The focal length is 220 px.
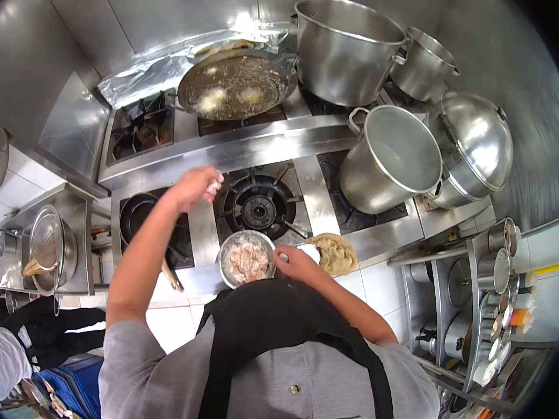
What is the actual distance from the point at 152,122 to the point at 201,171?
604 millimetres

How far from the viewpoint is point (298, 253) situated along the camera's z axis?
51.0 centimetres

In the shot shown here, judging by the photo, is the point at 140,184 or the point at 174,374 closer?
the point at 174,374

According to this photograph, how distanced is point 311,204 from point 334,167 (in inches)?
6.62

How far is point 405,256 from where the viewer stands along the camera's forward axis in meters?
1.442

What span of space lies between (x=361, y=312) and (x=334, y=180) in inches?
18.84

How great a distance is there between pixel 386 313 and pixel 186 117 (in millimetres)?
1766

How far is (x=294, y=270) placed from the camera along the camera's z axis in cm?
48.9

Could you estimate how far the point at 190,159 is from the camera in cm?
75.5

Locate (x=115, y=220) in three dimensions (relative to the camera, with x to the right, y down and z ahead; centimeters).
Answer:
(-62.8, 4.4, 65.1)

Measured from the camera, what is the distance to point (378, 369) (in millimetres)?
191

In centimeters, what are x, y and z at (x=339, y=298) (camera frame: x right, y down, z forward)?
(13.5, 19.4, 42.9)

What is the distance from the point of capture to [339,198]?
0.751 meters

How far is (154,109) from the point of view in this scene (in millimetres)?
688

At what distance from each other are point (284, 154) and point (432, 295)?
141.0 centimetres

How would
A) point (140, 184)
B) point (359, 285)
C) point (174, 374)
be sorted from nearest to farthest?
point (174, 374) < point (140, 184) < point (359, 285)

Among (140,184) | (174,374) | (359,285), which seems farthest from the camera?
(359,285)

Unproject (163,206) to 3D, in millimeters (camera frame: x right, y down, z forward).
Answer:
(-209, -5, 349)

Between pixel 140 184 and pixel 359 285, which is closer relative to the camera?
pixel 140 184

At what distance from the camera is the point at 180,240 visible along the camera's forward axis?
2.171 ft

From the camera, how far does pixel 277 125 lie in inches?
31.53

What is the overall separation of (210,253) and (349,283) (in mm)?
1090
